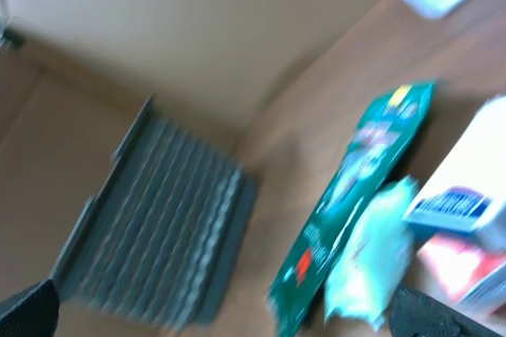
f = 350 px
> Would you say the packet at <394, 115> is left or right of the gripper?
right
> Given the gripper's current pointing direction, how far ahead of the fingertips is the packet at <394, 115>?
10.1 inches
